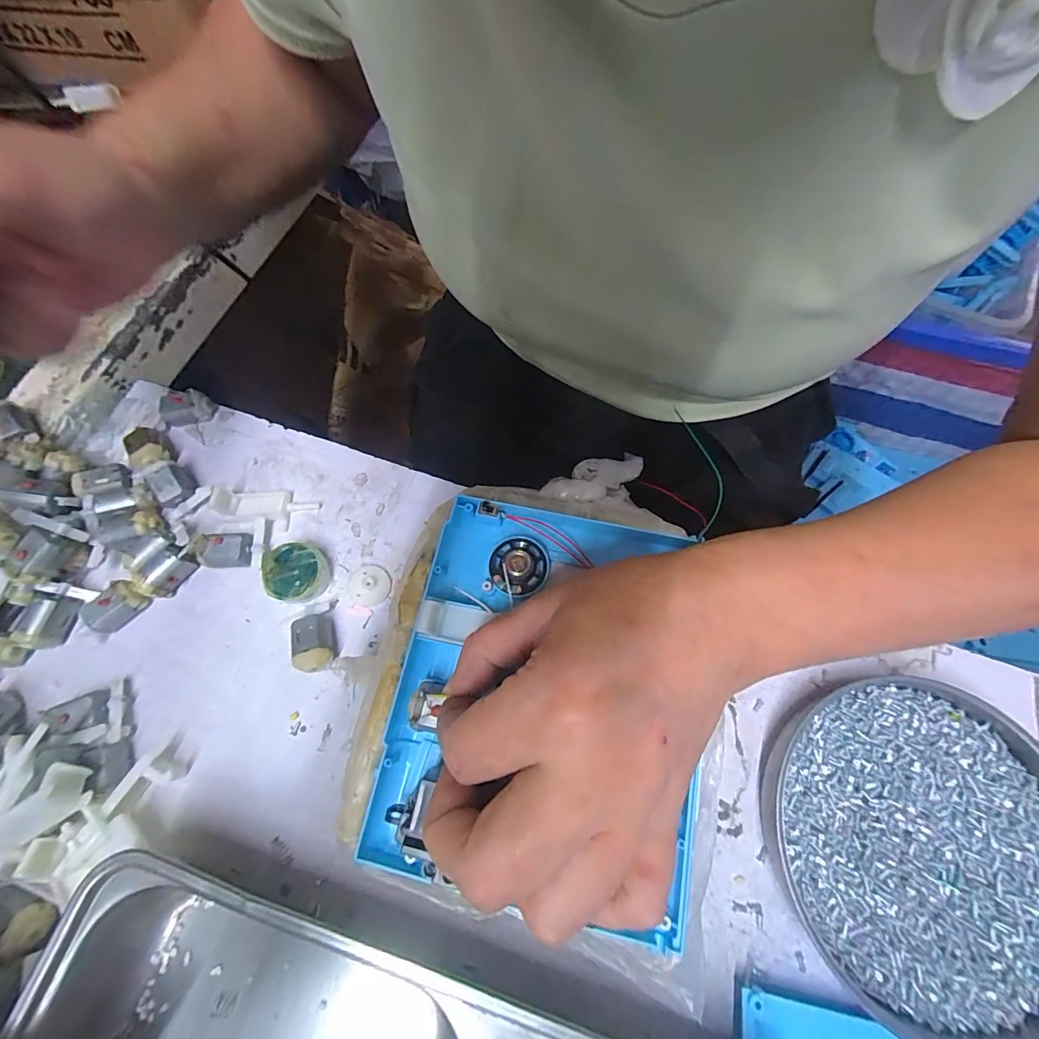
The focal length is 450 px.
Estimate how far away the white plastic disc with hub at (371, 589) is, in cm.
25.6
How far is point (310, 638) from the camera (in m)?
0.232
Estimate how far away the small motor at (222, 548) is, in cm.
25.8
